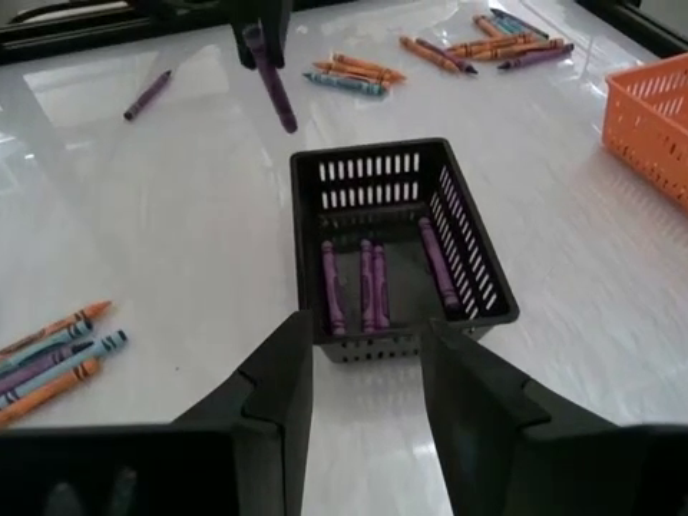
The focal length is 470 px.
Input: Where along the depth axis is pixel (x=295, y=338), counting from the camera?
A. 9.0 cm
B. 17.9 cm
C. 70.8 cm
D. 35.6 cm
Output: A
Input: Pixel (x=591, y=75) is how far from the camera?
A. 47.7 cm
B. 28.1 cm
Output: A
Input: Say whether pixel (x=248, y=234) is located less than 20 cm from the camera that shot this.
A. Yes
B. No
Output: B
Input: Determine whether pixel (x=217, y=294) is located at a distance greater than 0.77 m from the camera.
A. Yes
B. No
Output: B
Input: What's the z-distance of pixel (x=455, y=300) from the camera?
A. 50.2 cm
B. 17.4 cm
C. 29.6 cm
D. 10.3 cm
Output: C
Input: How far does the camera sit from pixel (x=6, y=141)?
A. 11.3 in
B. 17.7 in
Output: B
